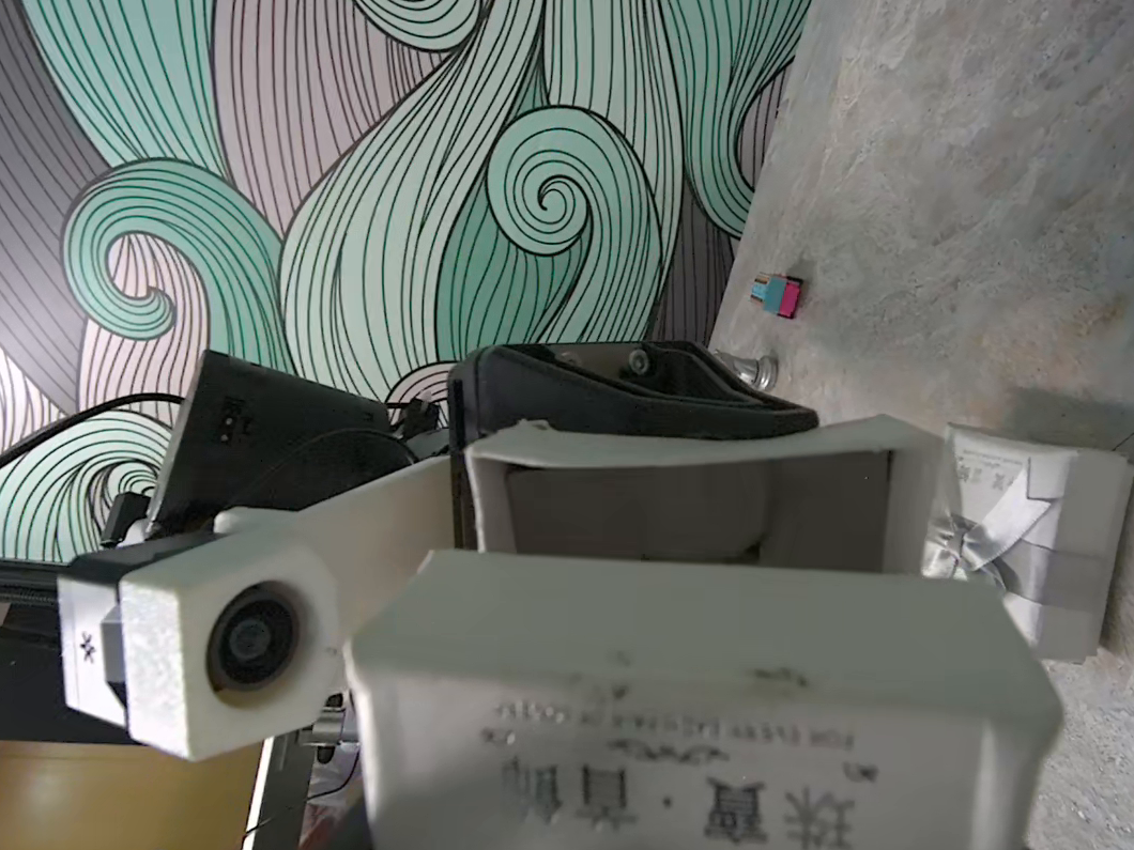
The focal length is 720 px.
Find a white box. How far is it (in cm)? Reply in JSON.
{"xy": [704, 775], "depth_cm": 6.7}
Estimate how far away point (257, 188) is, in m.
0.671
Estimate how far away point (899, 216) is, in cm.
45.4
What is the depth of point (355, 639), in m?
0.073
